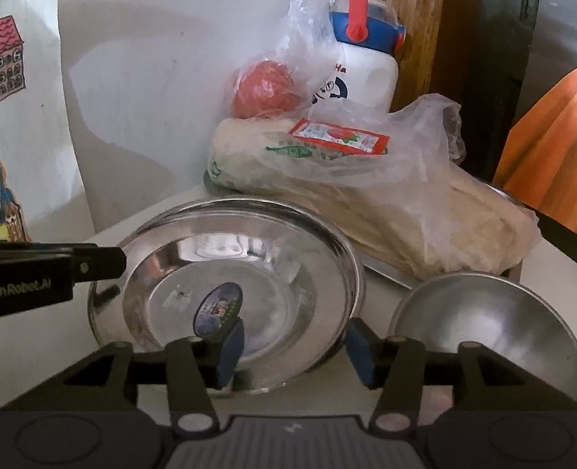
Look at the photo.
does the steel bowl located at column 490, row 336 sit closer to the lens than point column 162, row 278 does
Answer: yes
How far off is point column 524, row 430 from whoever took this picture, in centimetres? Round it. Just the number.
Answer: 4
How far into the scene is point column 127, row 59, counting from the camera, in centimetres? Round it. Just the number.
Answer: 23
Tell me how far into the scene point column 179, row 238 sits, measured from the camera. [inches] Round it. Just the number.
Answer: 8
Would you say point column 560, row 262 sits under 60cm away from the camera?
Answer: yes
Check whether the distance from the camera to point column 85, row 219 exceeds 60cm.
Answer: no
